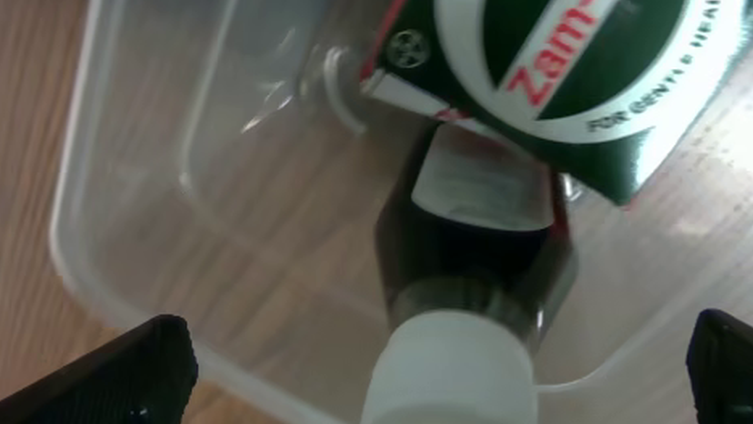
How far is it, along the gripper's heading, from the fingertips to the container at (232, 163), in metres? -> ~0.113 m.
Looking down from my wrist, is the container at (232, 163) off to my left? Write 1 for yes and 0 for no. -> 1
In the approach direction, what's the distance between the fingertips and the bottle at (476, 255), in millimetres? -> ~20 mm.
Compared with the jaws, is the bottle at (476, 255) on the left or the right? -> Right.
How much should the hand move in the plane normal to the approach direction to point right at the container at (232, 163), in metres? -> Left: 0.077 m, down: 0.022 m.
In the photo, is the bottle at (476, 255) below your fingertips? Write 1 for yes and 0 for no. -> 0.
